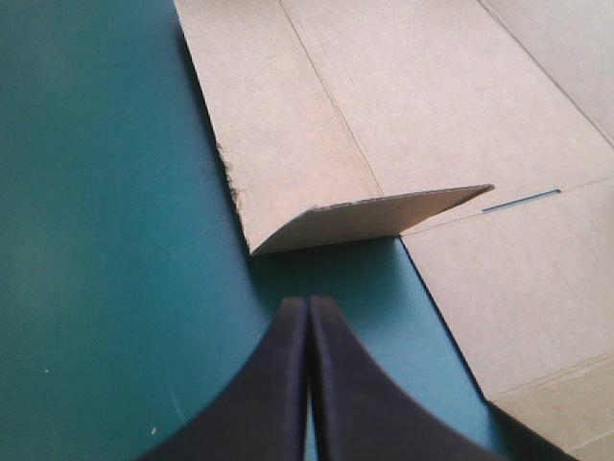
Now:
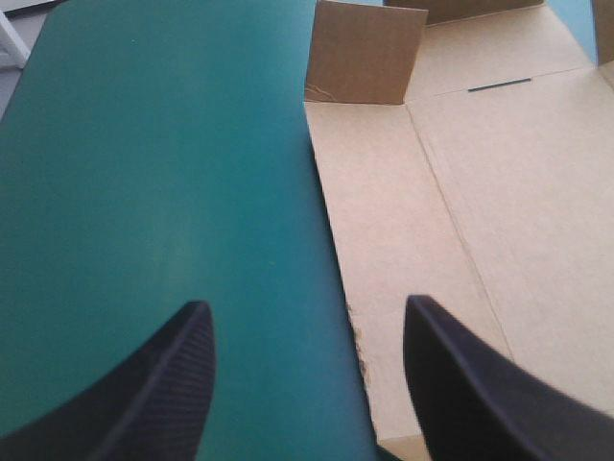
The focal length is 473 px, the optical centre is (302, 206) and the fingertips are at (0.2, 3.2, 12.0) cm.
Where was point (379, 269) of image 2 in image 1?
[250, 114]
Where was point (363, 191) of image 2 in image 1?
[231, 51]
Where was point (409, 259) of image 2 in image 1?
[280, 108]
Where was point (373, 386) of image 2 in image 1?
[245, 209]
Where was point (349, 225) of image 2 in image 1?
[218, 77]
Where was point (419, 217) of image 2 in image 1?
[290, 77]
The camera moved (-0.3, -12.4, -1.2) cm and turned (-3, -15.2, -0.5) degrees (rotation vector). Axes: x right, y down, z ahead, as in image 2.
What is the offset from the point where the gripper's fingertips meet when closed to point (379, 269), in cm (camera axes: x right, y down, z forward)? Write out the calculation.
Same point in image 1: (250, 114)
Lens distortion: small
Corrected for the turn = (250, 114) rotated by (3, 15.2, 0.5) degrees = (377, 87)
Disparity in y = 87 - 269 = -182 px
Pixels from centre = 87 - 206 = -119 px
Depth = (focal length · move down - pixels from centre · move ahead) / disparity = (473 · (-12.4) - (-119) · (-1.2)) / (-182) = (-5865.2 - 142.8) / (-182) = -6008 / (-182) = 33.0 cm
Right of the camera = (x - centre x) · depth / focal length = (379 - 302) · 33.0 / 473 = 5.4 cm
Down from the camera = (y - centre y) · depth / focal length = (269 - 206) · 33.0 / 473 = 4.4 cm
From the fingertips = (right, down, depth) - fingertips = (5.4, 4.4, 33.0) - (0.2, 3.2, 12.0) = (5.2, 1.2, 21.0) cm
Is that point where the fingertips would close? no
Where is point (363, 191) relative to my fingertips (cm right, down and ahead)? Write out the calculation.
Same point in image 1: (231, 51)
Lens distortion: small
Corrected for the turn = (231, 51) rotated by (3, 15.2, 0.5) degrees = (359, 24)
Disparity in y = 24 - 191 = -167 px
Pixels from centre = 24 - 206 = -182 px
Depth = (focal length · move down - pixels from centre · move ahead) / disparity = (473 · (-12.4) - (-182) · (-1.2)) / (-167) = (-5865.2 - 218.4) / (-167) = -6083.6 / (-167) = 36.4 cm
Right of the camera = (x - centre x) · depth / focal length = (363 - 302) · 36.4 / 473 = 4.7 cm
Down from the camera = (y - centre y) · depth / focal length = (191 - 206) · 36.4 / 473 = -1.2 cm
From the fingertips = (right, down, depth) - fingertips = (4.7, -1.2, 36.4) - (0.2, 3.2, 12.0) = (4.5, -4.4, 24.4) cm
Is that point where the fingertips would close? no
